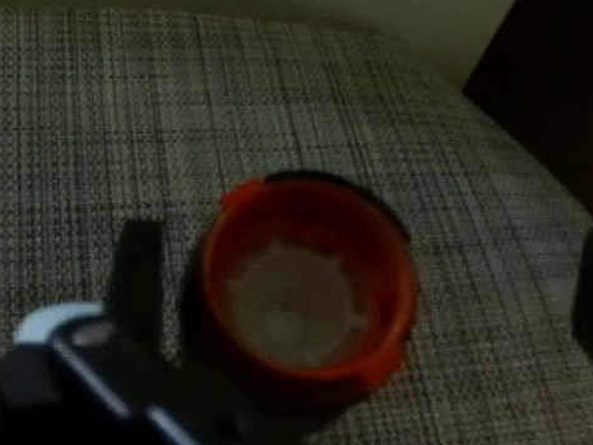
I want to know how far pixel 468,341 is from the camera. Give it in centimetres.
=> 30.4 centimetres
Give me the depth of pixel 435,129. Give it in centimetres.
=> 35.3 centimetres
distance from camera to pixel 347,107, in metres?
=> 0.345 metres
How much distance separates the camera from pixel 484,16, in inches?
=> 15.6 inches
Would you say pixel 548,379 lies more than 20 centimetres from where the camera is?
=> yes
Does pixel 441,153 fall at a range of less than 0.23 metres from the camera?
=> no
